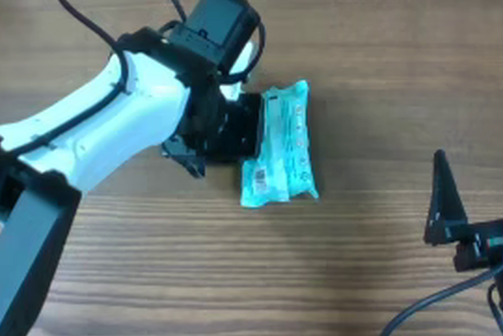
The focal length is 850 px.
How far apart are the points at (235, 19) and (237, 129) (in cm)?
13.2
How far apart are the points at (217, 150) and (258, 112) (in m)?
0.053
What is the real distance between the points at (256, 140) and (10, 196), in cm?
34.3
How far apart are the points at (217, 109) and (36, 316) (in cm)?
30.0
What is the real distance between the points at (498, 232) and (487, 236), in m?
0.010
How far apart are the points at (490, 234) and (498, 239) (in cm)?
0.7
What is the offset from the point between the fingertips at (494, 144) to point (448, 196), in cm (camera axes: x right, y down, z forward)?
-5.2, 4.3, -4.0
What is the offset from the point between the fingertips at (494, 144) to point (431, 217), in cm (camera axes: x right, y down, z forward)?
-5.6, 6.3, -0.2
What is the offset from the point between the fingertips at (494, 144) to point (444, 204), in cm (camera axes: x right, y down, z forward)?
-5.6, 4.8, -4.4
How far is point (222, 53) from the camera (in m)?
0.712
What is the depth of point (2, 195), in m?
0.506
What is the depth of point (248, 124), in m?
0.812
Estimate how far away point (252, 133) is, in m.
0.808
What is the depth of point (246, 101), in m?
0.819
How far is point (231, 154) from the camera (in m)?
0.809
